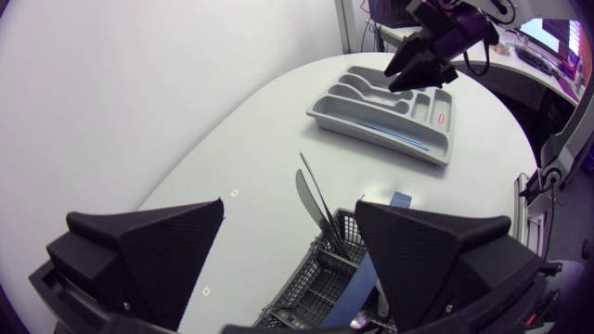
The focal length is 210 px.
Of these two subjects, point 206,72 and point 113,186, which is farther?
point 206,72

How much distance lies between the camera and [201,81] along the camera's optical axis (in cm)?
61.4

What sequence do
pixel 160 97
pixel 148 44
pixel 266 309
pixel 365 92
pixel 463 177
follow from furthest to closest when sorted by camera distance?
pixel 365 92, pixel 160 97, pixel 148 44, pixel 463 177, pixel 266 309

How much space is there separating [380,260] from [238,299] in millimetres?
335

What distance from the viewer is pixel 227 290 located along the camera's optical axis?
314mm

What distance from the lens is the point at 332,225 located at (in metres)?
0.235

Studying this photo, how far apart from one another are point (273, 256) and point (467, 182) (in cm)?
42.5

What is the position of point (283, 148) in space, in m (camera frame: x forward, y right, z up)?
(0.528, -0.012, 0.006)

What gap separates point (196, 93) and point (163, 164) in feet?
0.826

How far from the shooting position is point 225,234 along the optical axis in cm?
40.1

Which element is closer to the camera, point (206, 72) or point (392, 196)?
point (392, 196)

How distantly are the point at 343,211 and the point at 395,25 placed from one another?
123.7 centimetres

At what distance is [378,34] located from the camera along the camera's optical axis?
3.785 ft

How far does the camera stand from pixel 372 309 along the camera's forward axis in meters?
0.212

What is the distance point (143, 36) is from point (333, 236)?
2.088ft

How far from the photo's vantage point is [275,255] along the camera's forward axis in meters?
0.348

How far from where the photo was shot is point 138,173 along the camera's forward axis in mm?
518

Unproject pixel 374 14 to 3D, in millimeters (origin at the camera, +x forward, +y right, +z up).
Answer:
(1051, 549, 873)

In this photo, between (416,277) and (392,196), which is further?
(392,196)

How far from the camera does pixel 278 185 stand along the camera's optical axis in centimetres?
45.5

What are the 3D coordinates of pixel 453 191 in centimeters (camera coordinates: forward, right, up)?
(32.2, 33.2, -8.1)

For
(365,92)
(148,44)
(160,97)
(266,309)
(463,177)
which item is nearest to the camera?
(266,309)

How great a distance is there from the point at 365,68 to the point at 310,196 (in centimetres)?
56.3
